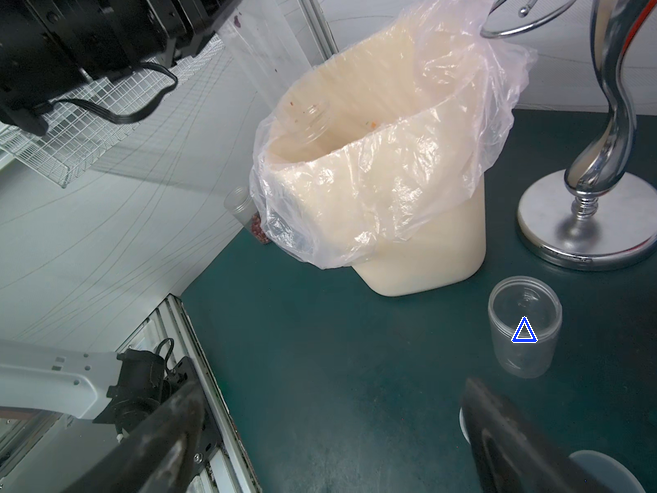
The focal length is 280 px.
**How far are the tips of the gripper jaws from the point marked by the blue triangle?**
0.227 m

